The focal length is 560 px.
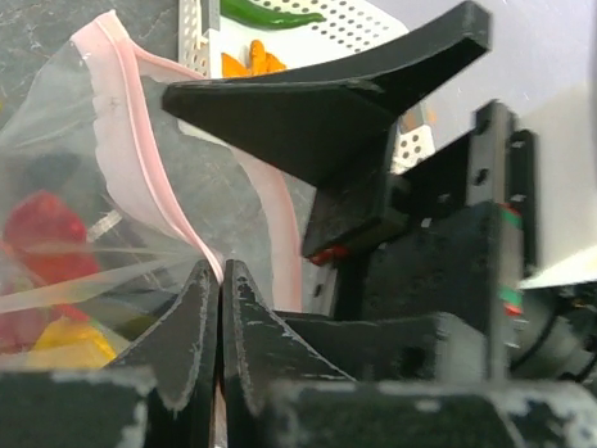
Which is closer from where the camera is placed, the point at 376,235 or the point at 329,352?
the point at 329,352

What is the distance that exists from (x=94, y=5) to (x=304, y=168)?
361mm

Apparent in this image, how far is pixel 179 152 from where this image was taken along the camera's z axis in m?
0.499

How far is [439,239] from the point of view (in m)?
0.163

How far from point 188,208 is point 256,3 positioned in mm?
270

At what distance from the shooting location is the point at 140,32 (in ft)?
1.687

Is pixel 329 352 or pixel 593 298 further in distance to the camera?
pixel 593 298

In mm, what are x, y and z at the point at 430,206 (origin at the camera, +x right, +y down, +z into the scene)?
(43, -6, 189)

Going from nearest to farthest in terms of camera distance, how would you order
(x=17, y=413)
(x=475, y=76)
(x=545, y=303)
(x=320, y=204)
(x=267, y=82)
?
(x=17, y=413) → (x=545, y=303) → (x=267, y=82) → (x=320, y=204) → (x=475, y=76)

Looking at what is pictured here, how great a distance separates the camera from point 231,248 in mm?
506

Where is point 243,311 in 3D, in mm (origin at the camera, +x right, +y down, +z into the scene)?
(-11, 16, 105)

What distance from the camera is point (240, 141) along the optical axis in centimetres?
22.9

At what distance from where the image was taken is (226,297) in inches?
4.52

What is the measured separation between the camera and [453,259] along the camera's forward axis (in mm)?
153

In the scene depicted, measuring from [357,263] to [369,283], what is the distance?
0.085 ft

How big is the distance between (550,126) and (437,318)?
0.073 m

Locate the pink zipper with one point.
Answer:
(118, 113)

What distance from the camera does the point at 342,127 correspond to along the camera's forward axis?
21.3 centimetres
